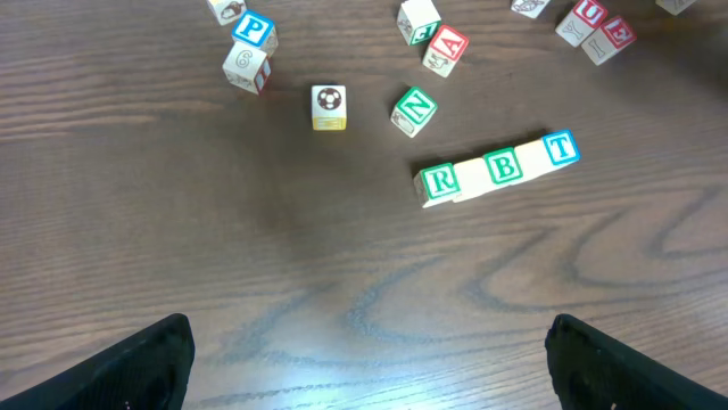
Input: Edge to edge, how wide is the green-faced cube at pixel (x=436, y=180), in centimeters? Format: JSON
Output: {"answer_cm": 3.7}
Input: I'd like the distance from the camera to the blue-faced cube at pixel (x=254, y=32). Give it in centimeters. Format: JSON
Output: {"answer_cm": 32.9}
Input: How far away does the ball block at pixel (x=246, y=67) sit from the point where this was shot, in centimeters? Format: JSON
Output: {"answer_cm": 32.3}
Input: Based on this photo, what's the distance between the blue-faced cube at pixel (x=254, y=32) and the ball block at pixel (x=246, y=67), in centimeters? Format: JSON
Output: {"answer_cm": 3.5}
